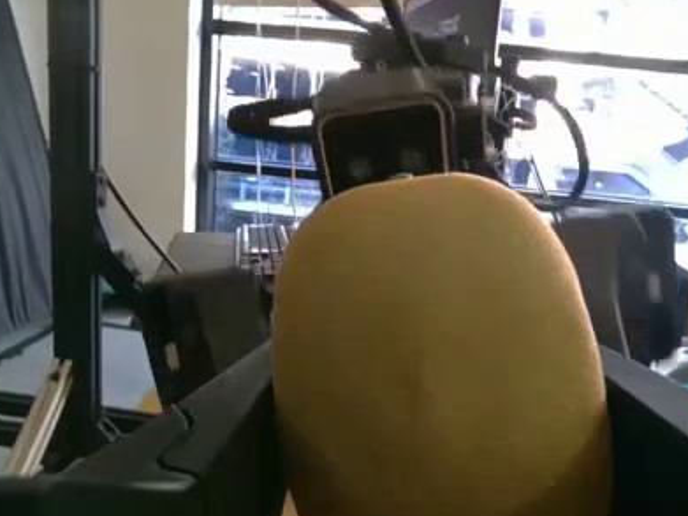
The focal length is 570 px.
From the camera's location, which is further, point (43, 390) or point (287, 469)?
point (43, 390)

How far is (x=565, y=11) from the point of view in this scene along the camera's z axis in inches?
123.59

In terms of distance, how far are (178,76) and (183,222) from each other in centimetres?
84.2

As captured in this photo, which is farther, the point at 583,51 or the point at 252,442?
the point at 583,51

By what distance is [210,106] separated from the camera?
140.64 inches

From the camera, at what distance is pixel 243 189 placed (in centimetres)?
370.9

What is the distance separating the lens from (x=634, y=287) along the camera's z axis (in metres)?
0.180

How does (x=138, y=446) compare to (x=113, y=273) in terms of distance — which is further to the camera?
(x=113, y=273)

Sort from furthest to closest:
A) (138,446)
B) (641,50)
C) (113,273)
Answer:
(641,50) > (113,273) > (138,446)

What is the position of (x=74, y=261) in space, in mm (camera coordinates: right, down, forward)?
(-255, 3, 556)

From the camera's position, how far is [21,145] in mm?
2863

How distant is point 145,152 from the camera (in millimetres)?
3403

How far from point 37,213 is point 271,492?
3.328 metres

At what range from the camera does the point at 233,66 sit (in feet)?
11.420

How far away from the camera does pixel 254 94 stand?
349.6cm

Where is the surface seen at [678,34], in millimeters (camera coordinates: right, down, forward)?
(1878, -1255, 3048)

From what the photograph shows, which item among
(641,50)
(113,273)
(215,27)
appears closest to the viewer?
(113,273)

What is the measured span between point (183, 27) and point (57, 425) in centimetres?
306.9

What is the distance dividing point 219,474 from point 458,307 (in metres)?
0.037

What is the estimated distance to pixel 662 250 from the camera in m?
0.185

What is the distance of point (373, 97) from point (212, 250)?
1.039m

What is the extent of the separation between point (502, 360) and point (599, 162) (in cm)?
359.2

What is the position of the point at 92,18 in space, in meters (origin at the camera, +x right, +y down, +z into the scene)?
(-0.220, -0.210, 0.508)
